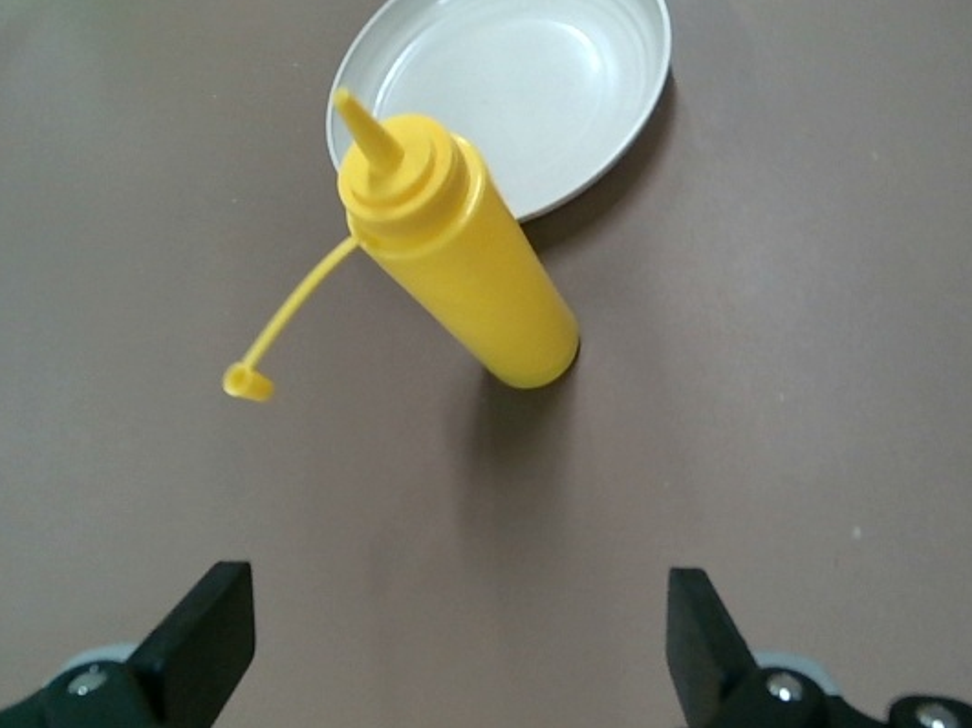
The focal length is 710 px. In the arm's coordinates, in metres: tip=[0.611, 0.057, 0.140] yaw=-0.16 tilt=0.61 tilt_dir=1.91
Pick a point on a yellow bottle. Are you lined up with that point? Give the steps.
Yellow bottle: at (429, 216)
Where the gripper would land if it went straight down: (596, 602)
Gap right in the image ~ -0.012 m
Gap up in the image ~ 0.100 m
Image right, in the arm's axes = (cos(yaw), sin(yaw)) = (cos(-0.16), sin(-0.16)) = (0.987, -0.159)
Image up, in the arm's axes = (-sin(yaw), cos(yaw)) = (0.159, 0.987)
Move = gap right * image right + gap up * image up = -0.012 * (0.987, -0.159) + 0.100 * (0.159, 0.987) = (0.004, 0.101) m
Target = tip + move = (0.611, 0.057) + (0.004, 0.101) = (0.615, 0.158) m
Distance to move = sqrt(0.004**2 + 0.101**2) = 0.101 m
Lined up (within 0.02 m)? 0.101 >= 0.02, so no
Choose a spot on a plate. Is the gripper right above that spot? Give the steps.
Plate: at (531, 42)
Where the gripper would land if it went straight down: (596, 602)
Gap right in the image ~ -0.018 m
Gap up in the image ~ 0.301 m
Image right, in the arm's axes = (cos(yaw), sin(yaw)) = (cos(-0.16), sin(-0.16)) = (0.987, -0.159)
Image up, in the arm's axes = (-sin(yaw), cos(yaw)) = (0.159, 0.987)
Move = gap right * image right + gap up * image up = -0.018 * (0.987, -0.159) + 0.301 * (0.159, 0.987) = (0.030, 0.300) m
Target = tip + move = (0.611, 0.057) + (0.030, 0.300) = (0.641, 0.357) m
Distance to move = sqrt(0.030**2 + 0.300**2) = 0.301 m
Lined up (within 0.02 m)? 0.301 >= 0.02, so no
